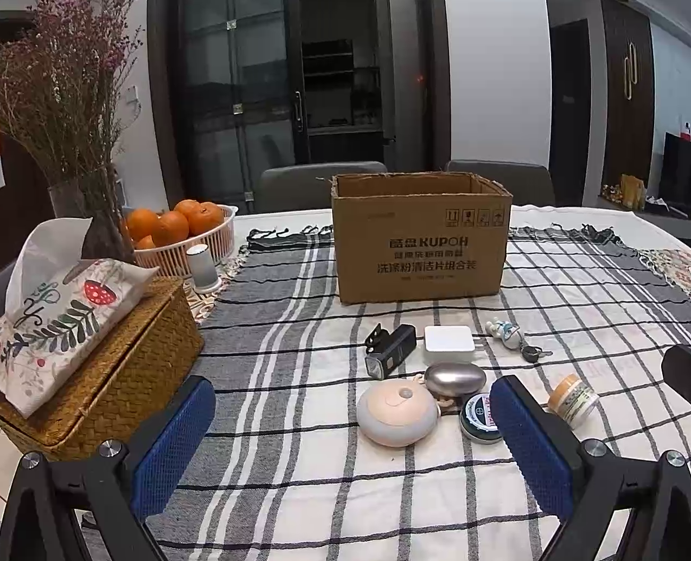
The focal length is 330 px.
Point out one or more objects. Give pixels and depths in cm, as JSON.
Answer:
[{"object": "round tin", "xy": [478, 417], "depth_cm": 25.6}]

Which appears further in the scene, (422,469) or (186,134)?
(186,134)

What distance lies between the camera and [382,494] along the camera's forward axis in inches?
8.65

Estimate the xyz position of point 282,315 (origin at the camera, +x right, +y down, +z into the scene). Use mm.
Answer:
(-86, 47, 447)

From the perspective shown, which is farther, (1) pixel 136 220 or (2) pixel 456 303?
(1) pixel 136 220

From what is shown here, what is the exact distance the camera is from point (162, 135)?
1517mm

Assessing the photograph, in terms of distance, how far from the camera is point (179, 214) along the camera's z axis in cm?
53.5

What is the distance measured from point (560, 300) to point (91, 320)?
0.584 m

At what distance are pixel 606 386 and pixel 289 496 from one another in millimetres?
342

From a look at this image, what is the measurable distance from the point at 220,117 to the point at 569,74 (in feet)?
10.419

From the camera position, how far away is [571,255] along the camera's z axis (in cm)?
54.8

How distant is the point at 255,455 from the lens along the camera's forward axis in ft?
0.841

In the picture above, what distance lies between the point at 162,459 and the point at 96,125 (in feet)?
1.622

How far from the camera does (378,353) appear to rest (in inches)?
13.04

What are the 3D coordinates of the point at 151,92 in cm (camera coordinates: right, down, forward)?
(-106.0, -102.1, 137.2)

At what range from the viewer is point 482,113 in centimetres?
141.4

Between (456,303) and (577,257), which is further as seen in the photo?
(577,257)

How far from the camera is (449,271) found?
16.91 inches
